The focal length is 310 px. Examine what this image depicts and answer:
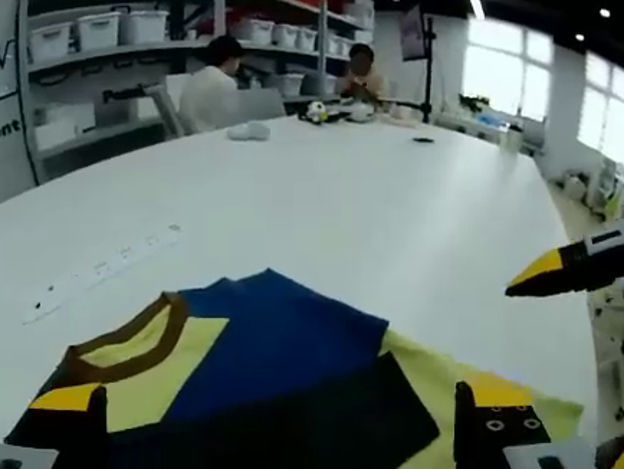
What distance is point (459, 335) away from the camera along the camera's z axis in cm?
27.3

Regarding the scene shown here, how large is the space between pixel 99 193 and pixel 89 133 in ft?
4.64

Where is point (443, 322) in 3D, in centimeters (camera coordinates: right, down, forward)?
(13.9, 8.9, 28.9)

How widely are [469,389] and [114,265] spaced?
390 mm

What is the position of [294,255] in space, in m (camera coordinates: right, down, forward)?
(-0.022, 0.026, 0.377)

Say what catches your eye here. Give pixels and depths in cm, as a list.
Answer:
- collar (120, 340): 22.6 cm

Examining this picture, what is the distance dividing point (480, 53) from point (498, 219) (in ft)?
17.92

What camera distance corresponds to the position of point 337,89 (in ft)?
12.20

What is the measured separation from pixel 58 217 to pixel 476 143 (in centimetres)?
167.3

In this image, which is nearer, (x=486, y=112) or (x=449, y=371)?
(x=449, y=371)

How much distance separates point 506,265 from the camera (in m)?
0.39

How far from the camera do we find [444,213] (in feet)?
1.73

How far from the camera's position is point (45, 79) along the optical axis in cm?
138.8

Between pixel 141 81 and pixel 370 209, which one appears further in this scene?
pixel 141 81

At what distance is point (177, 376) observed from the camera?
0.678 ft

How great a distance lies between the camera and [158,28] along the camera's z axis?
5.134 feet

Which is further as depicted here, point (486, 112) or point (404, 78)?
point (404, 78)

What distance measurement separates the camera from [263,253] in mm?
375
